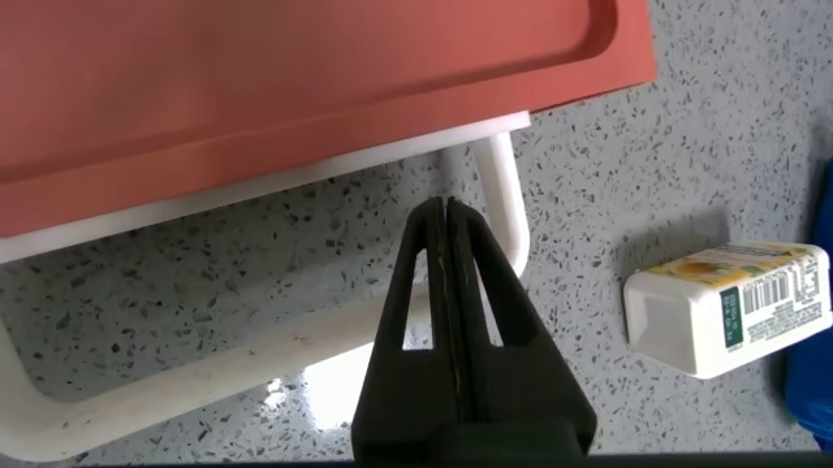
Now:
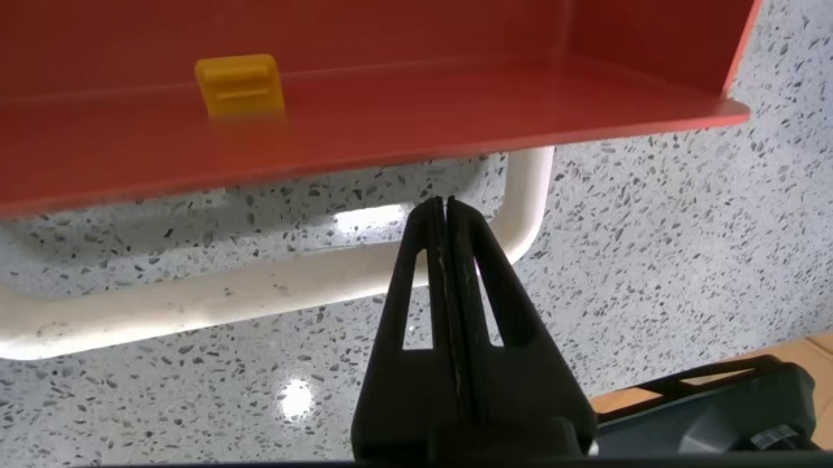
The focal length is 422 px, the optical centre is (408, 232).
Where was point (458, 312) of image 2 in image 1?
on the gripper
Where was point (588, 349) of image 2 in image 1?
out of view
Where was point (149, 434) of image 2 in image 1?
out of view
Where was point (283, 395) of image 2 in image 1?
out of view
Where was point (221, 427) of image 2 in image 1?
out of view
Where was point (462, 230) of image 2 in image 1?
on the gripper
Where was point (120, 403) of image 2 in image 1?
out of view
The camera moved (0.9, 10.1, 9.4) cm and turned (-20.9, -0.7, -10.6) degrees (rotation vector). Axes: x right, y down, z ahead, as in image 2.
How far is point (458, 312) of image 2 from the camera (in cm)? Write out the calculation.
Match in image 1: it moves with the camera, so can't triangulate
Estimated depth ≈ 8.7 cm
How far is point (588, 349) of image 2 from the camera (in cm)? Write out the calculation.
Match in image 1: out of view, so can't triangulate
Estimated depth ≈ 21.4 cm
